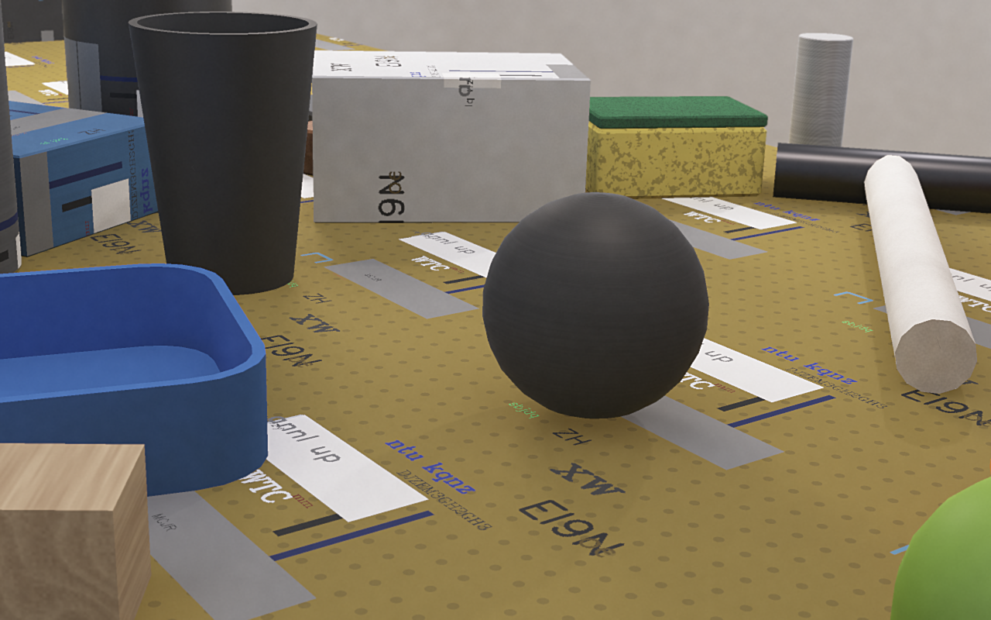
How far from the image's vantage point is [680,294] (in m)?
0.391

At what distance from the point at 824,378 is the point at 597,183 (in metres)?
0.242

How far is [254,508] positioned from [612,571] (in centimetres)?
9.3

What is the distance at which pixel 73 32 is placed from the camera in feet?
2.187

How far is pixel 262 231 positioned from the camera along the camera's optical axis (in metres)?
0.519

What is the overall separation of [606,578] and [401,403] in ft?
0.388

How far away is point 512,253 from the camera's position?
0.399 metres

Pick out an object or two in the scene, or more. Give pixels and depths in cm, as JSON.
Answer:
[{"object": "cup", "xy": [227, 138], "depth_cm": 49.9}, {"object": "box", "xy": [445, 136], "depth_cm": 62.0}]

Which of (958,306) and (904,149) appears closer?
(958,306)

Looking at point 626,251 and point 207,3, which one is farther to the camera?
point 207,3

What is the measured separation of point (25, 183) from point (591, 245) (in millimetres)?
271

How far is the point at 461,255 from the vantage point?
58.4cm

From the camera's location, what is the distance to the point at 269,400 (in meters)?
0.427

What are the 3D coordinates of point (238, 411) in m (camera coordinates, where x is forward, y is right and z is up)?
(0.368, -0.067, -0.026)

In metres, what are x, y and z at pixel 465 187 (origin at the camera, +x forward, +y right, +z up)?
(0.628, -0.013, 0.054)

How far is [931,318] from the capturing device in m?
0.440

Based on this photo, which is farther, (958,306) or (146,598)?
(958,306)

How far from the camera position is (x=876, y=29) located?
3.323m
